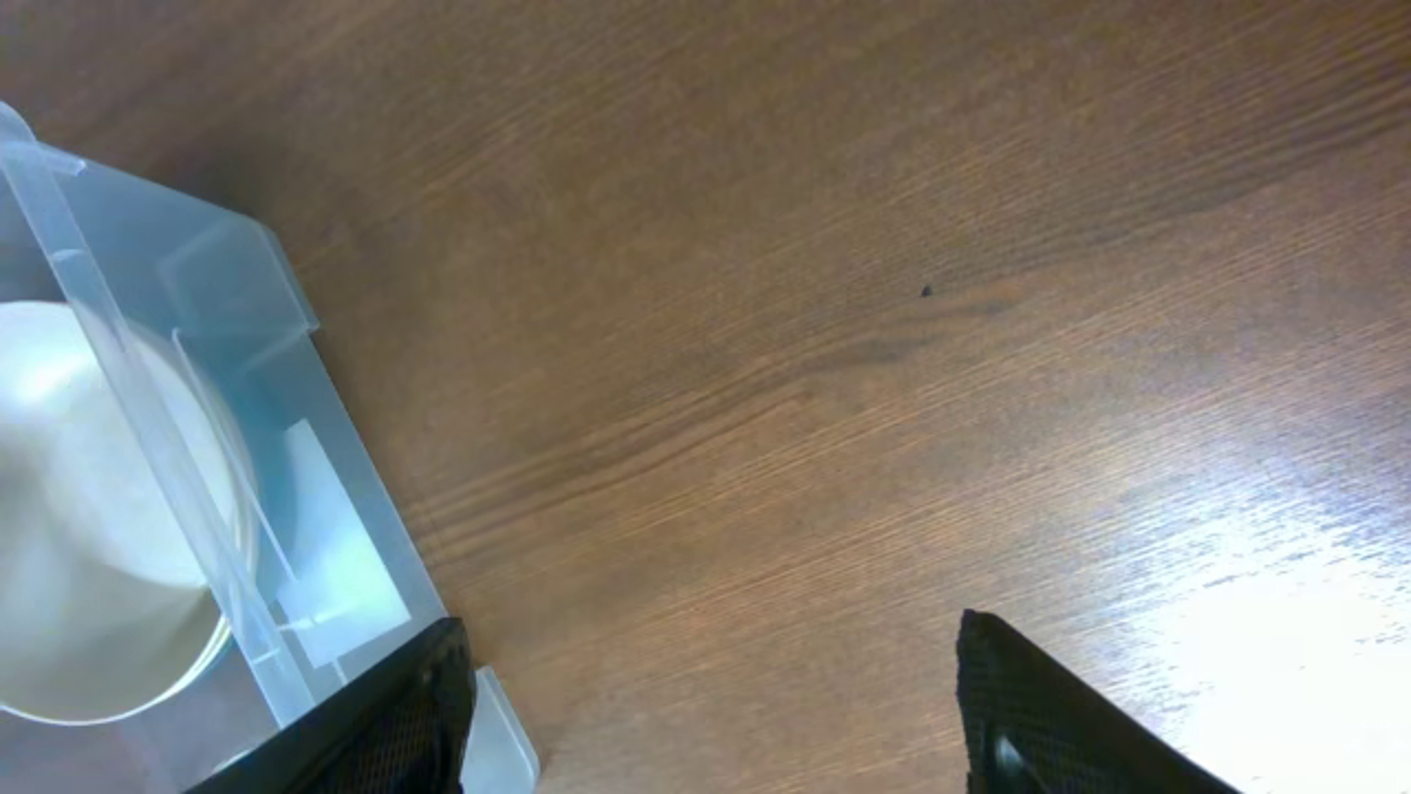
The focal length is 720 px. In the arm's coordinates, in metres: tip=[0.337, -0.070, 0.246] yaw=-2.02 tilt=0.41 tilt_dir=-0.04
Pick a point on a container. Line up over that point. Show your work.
Container: pixel (164, 265)
Going straight down, the gripper lands at: (793, 441)
Gap right in the image ≈ -0.261 m
Gap up in the image ≈ 0.078 m
Image right, in the arm's axes = (cos(yaw), sin(yaw)) = (cos(-2.02), sin(-2.02)) = (-0.434, -0.901)
Image up, in the arm's axes = (-sin(yaw), cos(yaw)) = (0.901, -0.434)
Move = gap right × image right + gap up × image up = -0.261 × (-0.434, -0.901) + 0.078 × (0.901, -0.434) = (0.184, 0.201) m
Target = tip + move = (0.337, -0.070) + (0.184, 0.201) = (0.521, 0.131) m
Distance to move = √(0.184² + 0.201²) = 0.273 m
Lined up before moving (within 0.02 m)? 0.273 ≥ 0.02, so no
